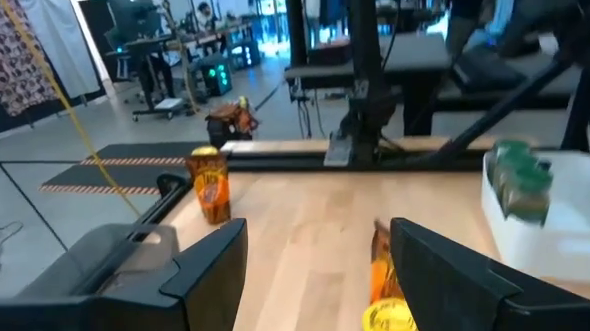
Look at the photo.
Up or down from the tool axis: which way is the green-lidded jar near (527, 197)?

Down.

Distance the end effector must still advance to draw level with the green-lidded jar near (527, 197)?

254 millimetres.

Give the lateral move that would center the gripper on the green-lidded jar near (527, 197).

273 millimetres to the right.

